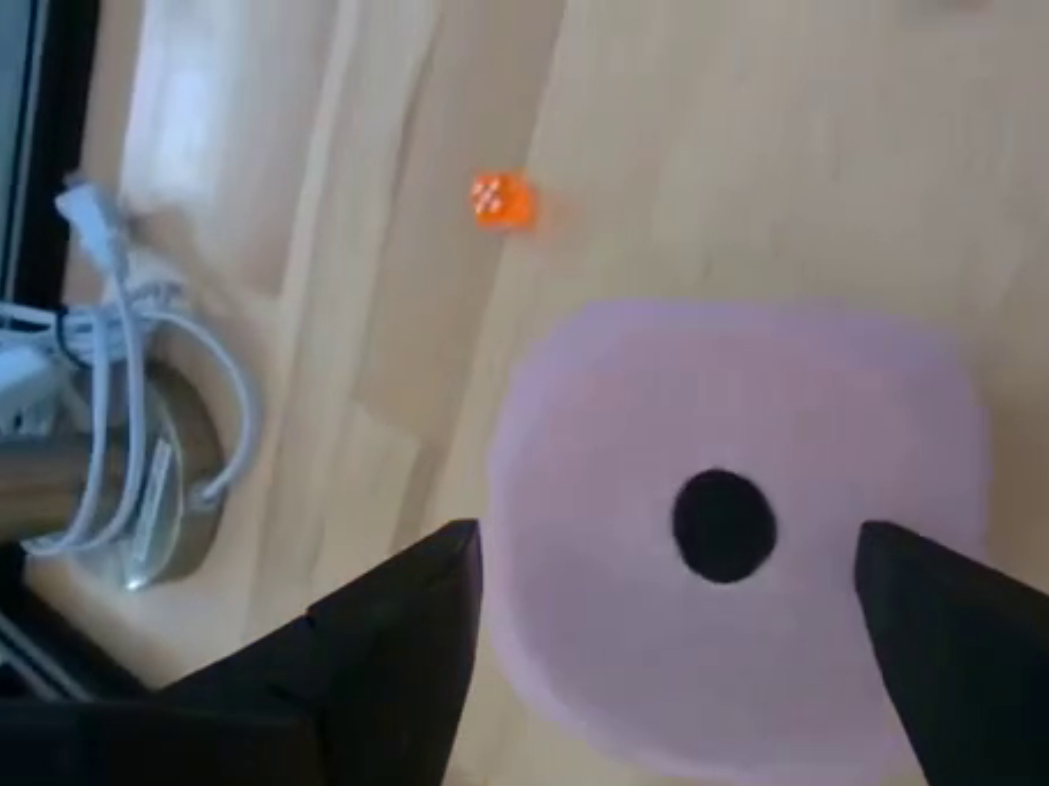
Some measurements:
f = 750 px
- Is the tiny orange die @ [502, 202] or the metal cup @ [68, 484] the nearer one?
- Looking at the tiny orange die @ [502, 202] and the metal cup @ [68, 484], what sits nearer the lens is the tiny orange die.
